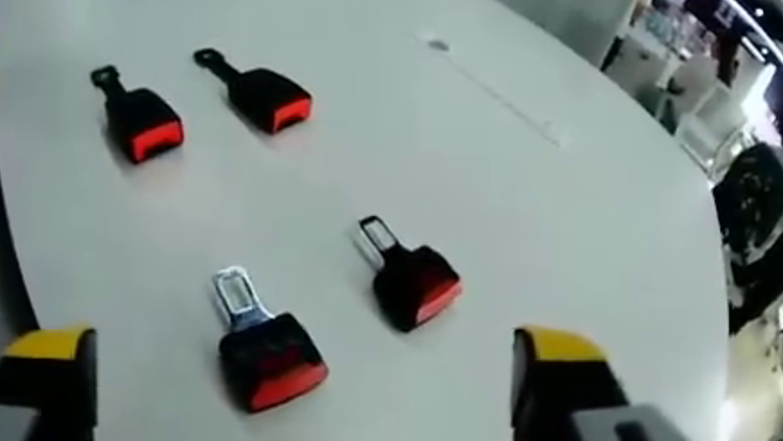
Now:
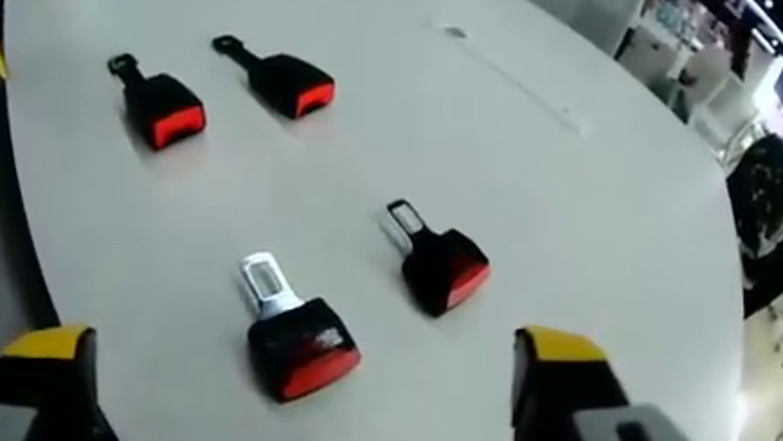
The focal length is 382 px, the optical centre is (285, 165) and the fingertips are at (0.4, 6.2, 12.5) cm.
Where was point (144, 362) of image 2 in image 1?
[122, 371]
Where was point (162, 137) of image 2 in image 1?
[141, 151]
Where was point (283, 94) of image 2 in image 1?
[260, 109]
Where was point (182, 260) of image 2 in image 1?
[159, 272]
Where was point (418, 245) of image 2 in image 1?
[390, 261]
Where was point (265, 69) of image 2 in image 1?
[244, 83]
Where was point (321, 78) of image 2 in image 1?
[298, 93]
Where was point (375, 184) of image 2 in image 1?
[349, 199]
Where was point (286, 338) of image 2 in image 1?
[255, 351]
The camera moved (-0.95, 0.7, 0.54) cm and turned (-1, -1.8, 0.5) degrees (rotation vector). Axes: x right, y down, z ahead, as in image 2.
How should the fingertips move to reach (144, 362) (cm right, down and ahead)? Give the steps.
In image 1: (122, 371)
Lens distortion: too large to triangulate
Depth by eye ≈ 18.0 cm
Right of the camera ≈ -7.8 cm
Down from the camera ≈ 10.9 cm
From the fingertips = (right, down, depth) - fingertips = (-7.8, 10.9, 18.0) - (0.4, 6.2, 12.5) = (-8.2, 4.7, 5.5) cm
Would the fingertips close on that exact spot? no
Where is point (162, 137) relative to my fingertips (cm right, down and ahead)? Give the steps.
In image 1: (141, 151)
Lens distortion: small
Without the rotation = (141, 151) rotated by (1, 1.8, -0.5) degrees = (154, 146)
Parallax in y = 146 - 137 = 9 px, too small to triangulate
Depth by eye ≈ 27.7 cm
Right of the camera ≈ -9.2 cm
Down from the camera ≈ -2.1 cm
From the fingertips = (right, down, depth) - fingertips = (-9.2, -2.1, 27.7) - (0.4, 6.2, 12.5) = (-9.6, -8.3, 15.2) cm
Would the fingertips close on that exact spot? no
